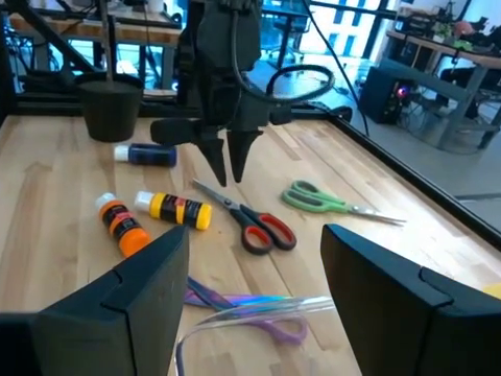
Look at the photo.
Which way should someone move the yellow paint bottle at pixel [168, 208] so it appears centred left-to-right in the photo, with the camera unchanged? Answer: right
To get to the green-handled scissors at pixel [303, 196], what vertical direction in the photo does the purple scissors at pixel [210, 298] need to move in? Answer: up
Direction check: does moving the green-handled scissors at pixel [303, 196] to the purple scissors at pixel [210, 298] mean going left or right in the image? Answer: left
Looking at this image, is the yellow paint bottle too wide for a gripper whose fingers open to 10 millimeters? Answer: yes
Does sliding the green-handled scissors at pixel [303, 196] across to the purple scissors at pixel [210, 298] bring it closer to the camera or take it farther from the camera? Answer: closer
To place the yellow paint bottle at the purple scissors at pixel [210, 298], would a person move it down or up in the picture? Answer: down
